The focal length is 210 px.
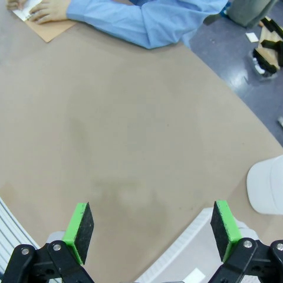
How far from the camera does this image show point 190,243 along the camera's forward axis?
0.42 metres

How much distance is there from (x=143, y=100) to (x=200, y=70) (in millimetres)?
179

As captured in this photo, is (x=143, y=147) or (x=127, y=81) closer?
(x=143, y=147)

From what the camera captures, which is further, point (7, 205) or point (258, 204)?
point (258, 204)

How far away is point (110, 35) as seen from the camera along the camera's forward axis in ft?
1.70

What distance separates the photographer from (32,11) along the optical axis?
49.6 cm

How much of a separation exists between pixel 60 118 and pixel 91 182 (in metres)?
0.16

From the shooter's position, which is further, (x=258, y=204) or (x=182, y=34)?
(x=182, y=34)

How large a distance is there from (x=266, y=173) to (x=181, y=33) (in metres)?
0.39

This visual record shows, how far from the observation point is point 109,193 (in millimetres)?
425

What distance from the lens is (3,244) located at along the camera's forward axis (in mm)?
479

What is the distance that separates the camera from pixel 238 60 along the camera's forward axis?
5.514 ft

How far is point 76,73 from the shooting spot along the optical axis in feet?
1.57

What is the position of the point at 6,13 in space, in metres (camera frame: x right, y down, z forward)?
(-0.441, -0.410, 0.502)

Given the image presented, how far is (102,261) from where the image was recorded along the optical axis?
1.274 feet

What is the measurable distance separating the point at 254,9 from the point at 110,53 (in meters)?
1.81

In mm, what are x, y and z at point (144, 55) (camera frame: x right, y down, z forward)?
(6, -219, 515)
